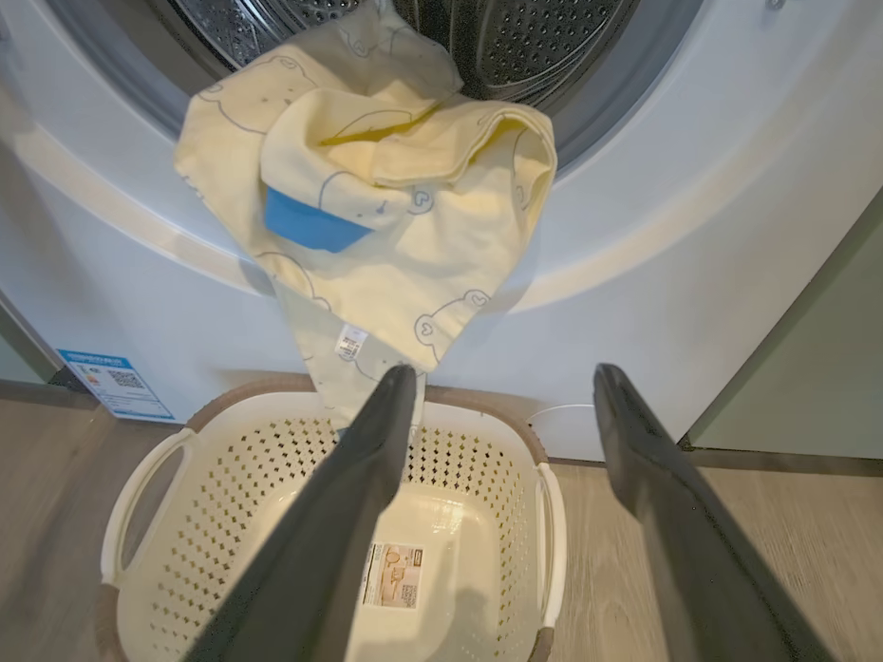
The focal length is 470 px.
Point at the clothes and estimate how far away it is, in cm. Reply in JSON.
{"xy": [394, 236], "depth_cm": 28.3}
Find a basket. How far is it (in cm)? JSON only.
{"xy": [203, 520], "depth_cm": 38.0}
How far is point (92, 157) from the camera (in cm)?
27.3
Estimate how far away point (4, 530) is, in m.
0.42
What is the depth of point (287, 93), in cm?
26.7
